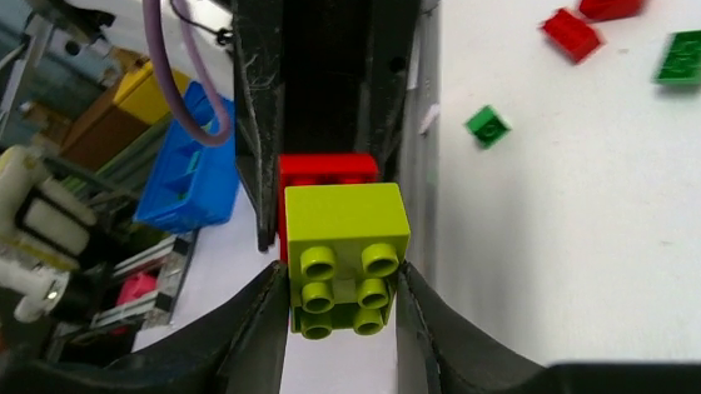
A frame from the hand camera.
Q1. depth check: the small green brick located at (486, 124) vs the small green lego located at (689, 58), which is farther
A1. the small green brick

Q2. How broad is the small green brick located at (486, 124)?
A2. about 3 centimeters

Q3. Let me check the distance from the small green lego located at (689, 58) to the small green brick located at (486, 124).
A3. about 18 centimeters

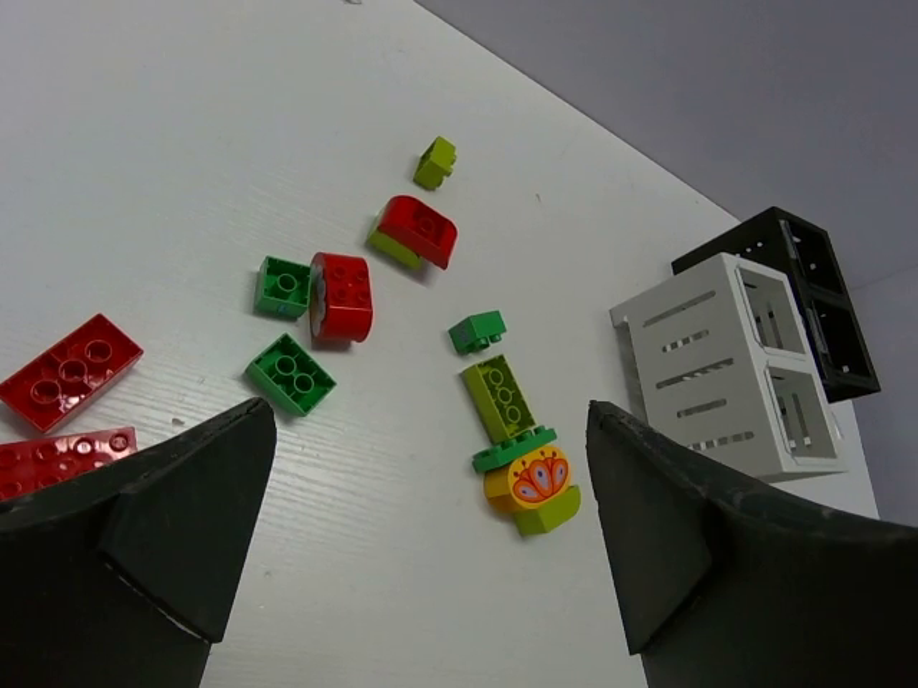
Q4. depth check: the small green brick located at (281, 293) vs the white container located at (732, 386), which is farther
A4. the white container

Q5. Let me check the distance from the small green brick located at (281, 293) to the white container located at (732, 386).
A5. about 36 centimeters

